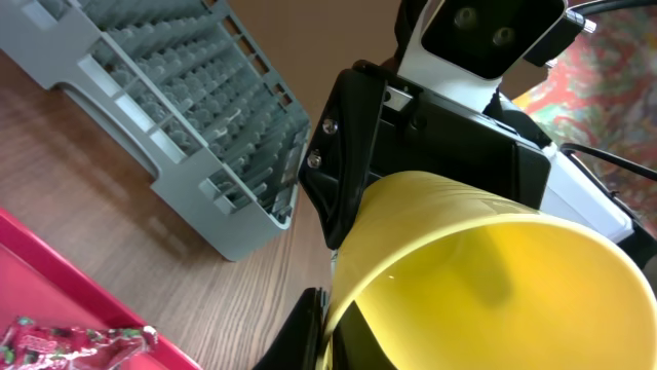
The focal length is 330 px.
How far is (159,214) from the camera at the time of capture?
0.431m

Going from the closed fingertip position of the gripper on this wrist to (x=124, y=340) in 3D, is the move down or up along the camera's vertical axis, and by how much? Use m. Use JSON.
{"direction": "down", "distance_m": 0.109}

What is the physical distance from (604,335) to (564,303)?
0.036 ft

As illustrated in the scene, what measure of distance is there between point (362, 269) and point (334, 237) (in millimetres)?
49

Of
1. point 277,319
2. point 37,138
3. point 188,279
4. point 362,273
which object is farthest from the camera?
point 277,319

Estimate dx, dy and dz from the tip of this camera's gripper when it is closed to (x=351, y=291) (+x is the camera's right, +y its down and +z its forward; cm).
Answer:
(0.6, -1.2, -2.6)

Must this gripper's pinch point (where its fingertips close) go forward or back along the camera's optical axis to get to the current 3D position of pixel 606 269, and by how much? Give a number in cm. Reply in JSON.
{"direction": "back", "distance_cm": 1.9}

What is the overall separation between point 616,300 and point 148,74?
1.900 ft

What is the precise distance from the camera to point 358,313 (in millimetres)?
75

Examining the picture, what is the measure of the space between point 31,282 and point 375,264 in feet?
1.108

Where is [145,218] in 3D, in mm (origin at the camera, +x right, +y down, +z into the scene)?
(-227, 40, 409)

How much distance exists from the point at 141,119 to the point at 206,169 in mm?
95

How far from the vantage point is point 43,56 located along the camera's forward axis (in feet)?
1.172

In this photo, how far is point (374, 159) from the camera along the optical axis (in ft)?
0.602

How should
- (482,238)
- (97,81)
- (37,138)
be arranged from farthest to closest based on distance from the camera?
(97,81) → (37,138) → (482,238)

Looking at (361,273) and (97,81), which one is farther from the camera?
(97,81)

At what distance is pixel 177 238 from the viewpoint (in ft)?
1.430

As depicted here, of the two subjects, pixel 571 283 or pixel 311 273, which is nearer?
pixel 571 283

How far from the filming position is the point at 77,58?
35.9 cm

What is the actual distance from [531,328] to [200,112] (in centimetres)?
58.8

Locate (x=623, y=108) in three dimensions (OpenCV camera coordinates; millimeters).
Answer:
(2043, -538, 2285)

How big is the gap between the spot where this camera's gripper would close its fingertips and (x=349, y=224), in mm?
30

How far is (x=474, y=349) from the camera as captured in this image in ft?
0.364

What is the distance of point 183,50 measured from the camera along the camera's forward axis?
60.7cm

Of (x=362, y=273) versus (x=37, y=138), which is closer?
(x=362, y=273)

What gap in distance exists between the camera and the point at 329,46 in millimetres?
801

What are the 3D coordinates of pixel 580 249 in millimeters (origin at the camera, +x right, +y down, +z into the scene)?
(60, 15, 79)
